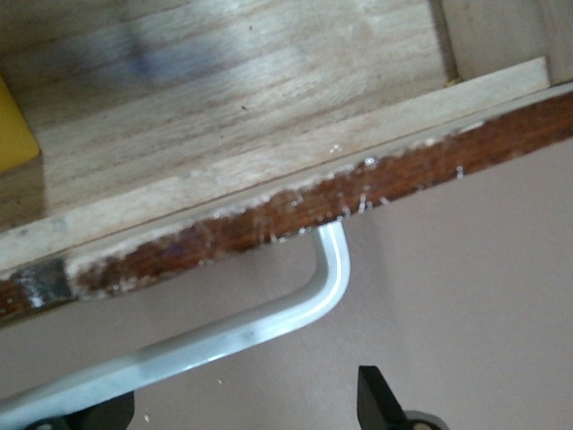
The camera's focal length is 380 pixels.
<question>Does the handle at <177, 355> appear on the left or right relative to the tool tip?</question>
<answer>Left</answer>
